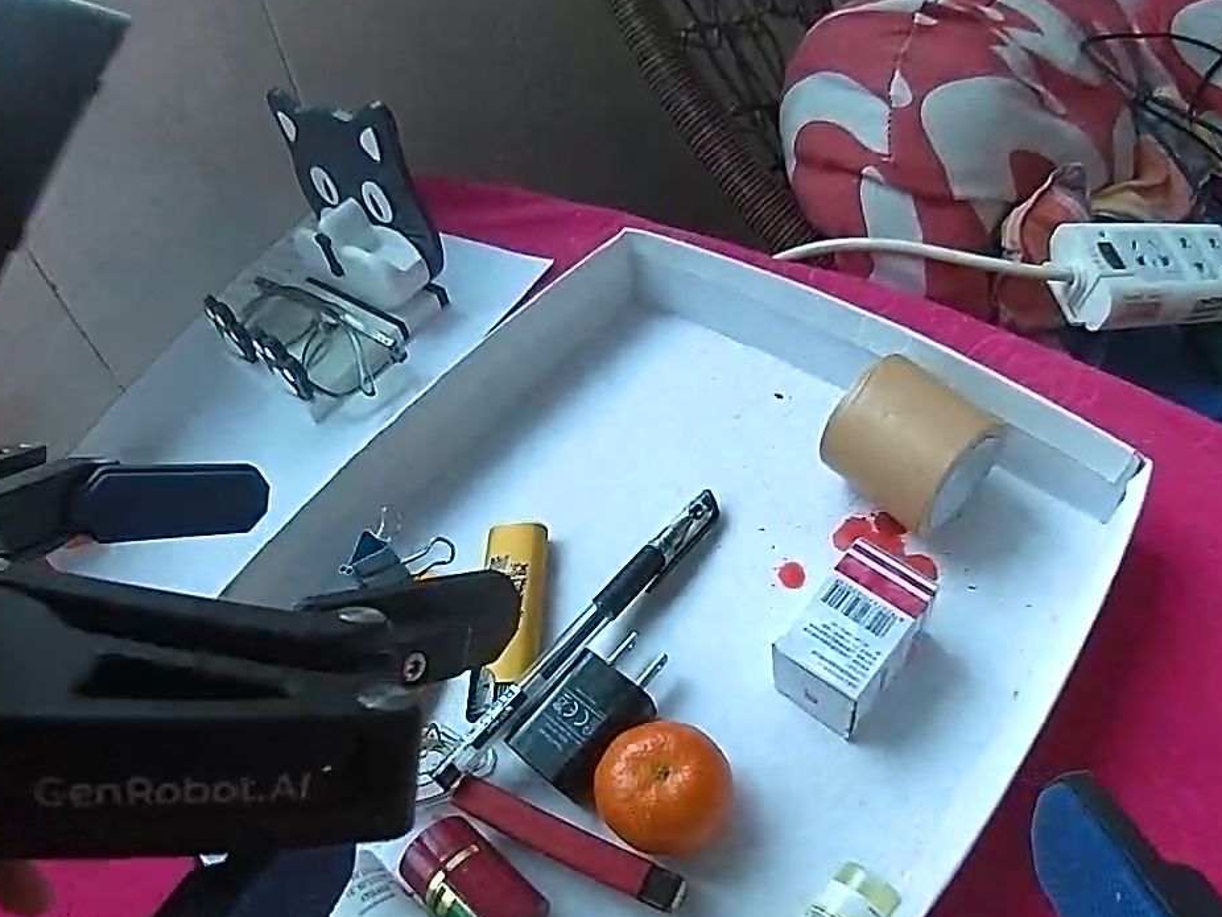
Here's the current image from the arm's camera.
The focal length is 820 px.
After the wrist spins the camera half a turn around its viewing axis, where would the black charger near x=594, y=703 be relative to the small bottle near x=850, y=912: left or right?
right
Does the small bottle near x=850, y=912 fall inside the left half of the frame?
no
